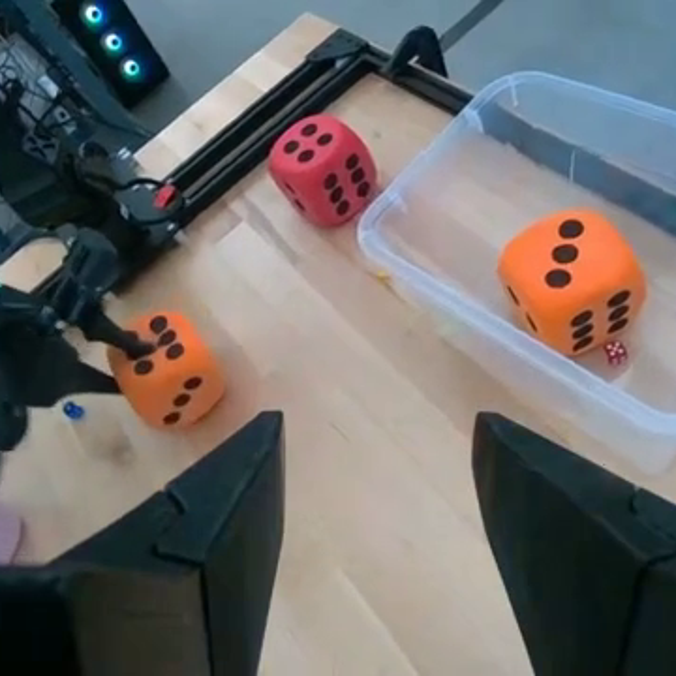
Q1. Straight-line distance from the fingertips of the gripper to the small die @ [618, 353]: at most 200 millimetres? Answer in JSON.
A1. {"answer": false}

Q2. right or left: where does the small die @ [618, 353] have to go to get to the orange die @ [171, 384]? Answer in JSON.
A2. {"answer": "left"}

